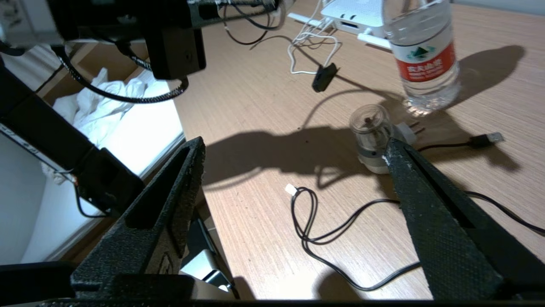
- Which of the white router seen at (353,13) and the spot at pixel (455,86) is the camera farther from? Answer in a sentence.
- That's the white router seen at (353,13).
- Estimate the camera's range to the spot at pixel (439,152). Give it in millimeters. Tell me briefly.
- Roughly 336 millimetres from the viewpoint.
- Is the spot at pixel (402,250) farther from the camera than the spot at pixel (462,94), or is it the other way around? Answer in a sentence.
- It's the spot at pixel (462,94).
